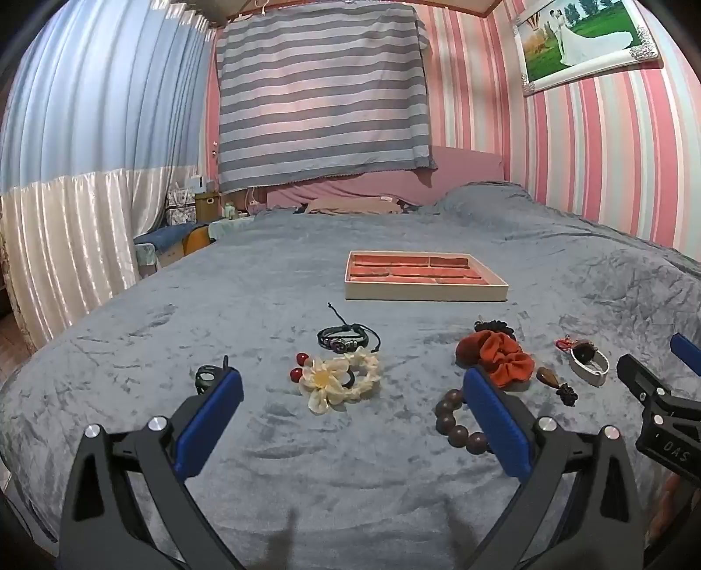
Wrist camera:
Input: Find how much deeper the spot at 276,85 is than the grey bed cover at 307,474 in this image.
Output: 1.51 m
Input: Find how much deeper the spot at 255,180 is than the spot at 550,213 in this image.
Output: 0.77 m
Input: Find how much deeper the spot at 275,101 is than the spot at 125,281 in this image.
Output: 0.48 m
